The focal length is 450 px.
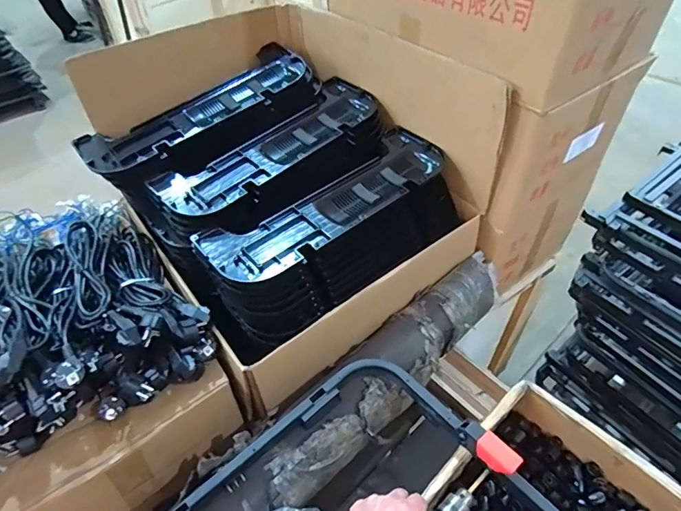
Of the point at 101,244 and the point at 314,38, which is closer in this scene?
the point at 101,244

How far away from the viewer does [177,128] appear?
864mm

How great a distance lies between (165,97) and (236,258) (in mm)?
461

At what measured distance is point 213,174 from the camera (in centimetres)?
82.4

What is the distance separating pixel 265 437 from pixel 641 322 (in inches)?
40.78

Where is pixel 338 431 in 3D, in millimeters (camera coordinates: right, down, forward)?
(-3, 263, 671)

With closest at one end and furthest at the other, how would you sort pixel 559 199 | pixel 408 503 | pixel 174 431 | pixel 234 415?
pixel 408 503 → pixel 174 431 → pixel 234 415 → pixel 559 199

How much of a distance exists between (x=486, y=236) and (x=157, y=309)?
616mm

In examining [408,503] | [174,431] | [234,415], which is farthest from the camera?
[234,415]

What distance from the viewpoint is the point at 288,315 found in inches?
28.77

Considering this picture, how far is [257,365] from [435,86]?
24.51 inches

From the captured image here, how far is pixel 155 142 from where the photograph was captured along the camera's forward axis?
84.1 cm

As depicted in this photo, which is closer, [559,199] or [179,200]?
[179,200]

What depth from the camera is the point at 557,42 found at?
61.4 centimetres

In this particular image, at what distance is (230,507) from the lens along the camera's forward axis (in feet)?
2.023

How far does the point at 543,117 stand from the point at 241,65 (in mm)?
660

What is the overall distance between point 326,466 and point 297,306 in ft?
0.803

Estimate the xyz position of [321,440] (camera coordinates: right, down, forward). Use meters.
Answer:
(-0.029, 0.273, 0.660)

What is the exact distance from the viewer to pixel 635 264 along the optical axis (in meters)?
1.133

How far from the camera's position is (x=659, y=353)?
1.155 metres

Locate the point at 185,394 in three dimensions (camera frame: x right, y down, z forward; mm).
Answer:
(-227, 203, 654)

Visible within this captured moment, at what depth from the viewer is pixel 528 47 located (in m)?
0.649

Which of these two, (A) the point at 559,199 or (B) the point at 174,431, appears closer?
(B) the point at 174,431
